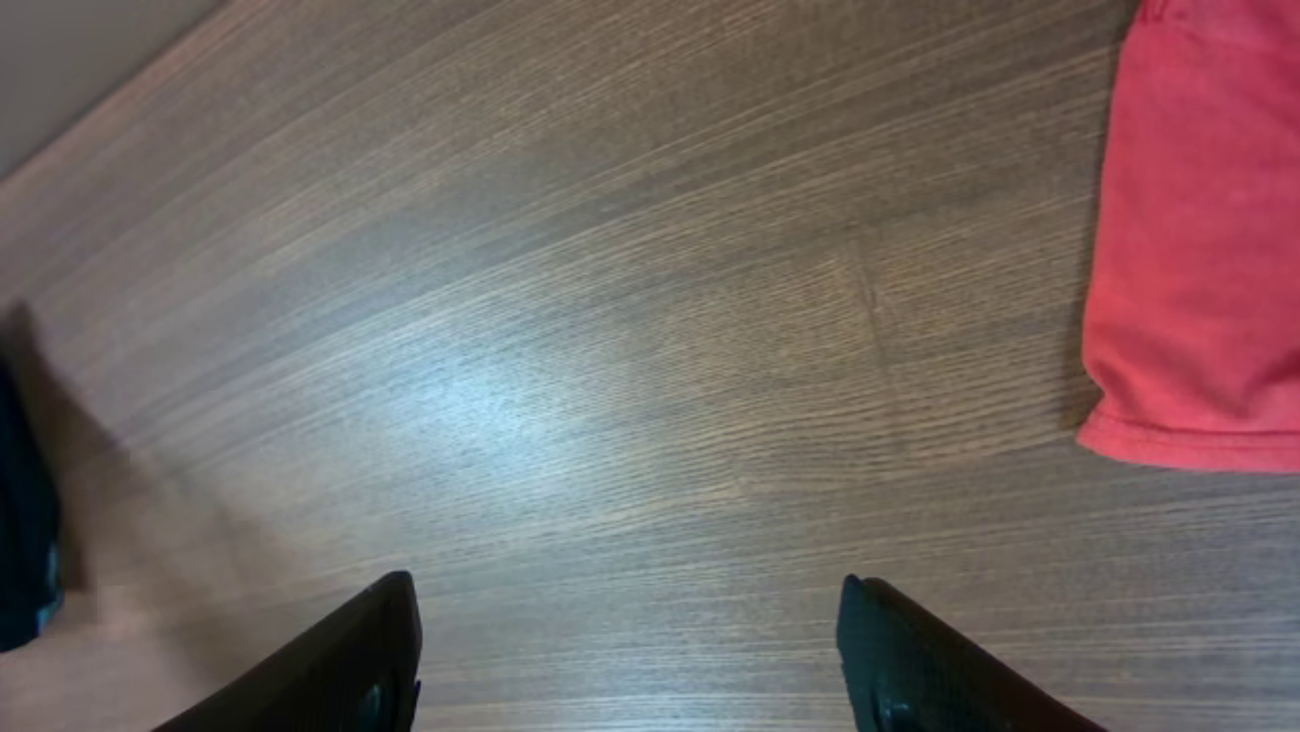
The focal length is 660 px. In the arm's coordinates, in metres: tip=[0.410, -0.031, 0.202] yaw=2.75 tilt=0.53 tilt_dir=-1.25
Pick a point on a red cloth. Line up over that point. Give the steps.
Red cloth: at (1193, 297)
Spot straight below the gripper: (816, 426)
Offset right in the picture ≈ 0.134 m
Offset up in the picture ≈ 0.054 m
Picture right, in the arm's axes = (cos(yaw), sin(yaw)) = (cos(2.75), sin(2.75)) = (-0.924, 0.382)
Picture up, in the arm's axes = (-sin(yaw), cos(yaw)) = (-0.382, -0.924)
Move = offset right × picture right + offset up × picture up = 0.134 × (-0.924, 0.382) + 0.054 × (-0.382, -0.924) = (-0.144, 0.001) m
New position = tip + move = (0.410, -0.031) + (-0.144, 0.001) = (0.266, -0.030) m
Length of the move = √((-0.144)² + 0.001²) = 0.144 m
Lined up already (within 0.02 m)? 0.144 ≥ 0.02, so no
